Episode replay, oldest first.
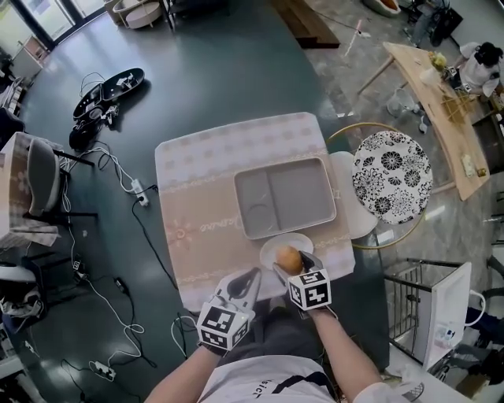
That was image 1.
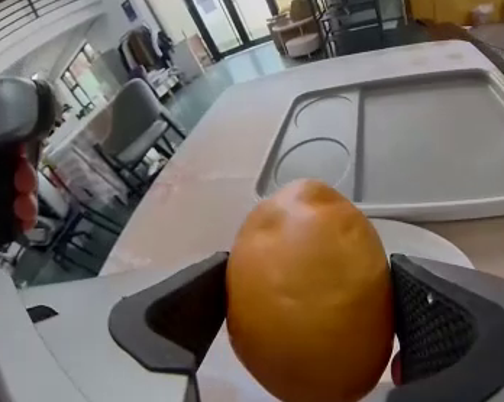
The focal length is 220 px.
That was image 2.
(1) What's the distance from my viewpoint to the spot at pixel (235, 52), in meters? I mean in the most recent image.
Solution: About 3.8m.
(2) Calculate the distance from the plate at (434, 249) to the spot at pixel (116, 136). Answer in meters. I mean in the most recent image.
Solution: About 1.4m.
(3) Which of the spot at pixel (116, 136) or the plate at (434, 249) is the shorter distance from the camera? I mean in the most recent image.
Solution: The plate at (434, 249).
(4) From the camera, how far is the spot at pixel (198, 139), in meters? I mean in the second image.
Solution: About 0.4m.
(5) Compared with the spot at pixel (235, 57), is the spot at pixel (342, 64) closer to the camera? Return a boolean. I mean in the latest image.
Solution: True
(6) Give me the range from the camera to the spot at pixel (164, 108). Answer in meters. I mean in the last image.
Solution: About 1.3m.
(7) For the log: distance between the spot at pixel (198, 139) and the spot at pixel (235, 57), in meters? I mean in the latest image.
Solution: About 4.1m.
